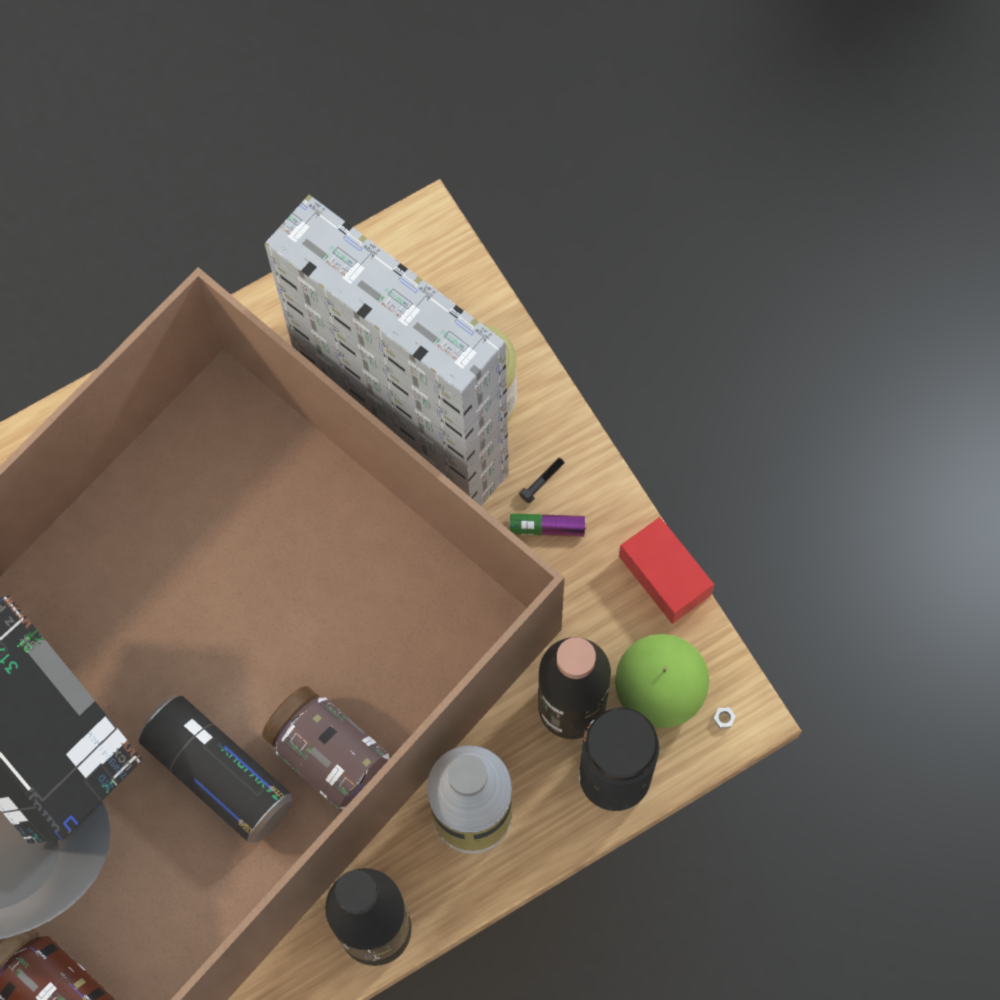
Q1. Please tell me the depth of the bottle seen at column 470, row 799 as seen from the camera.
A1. 5.9 feet

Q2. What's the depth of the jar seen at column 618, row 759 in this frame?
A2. 5.9 feet

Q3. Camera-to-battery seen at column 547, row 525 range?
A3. 6.6 feet

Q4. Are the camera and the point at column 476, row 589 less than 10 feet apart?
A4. yep

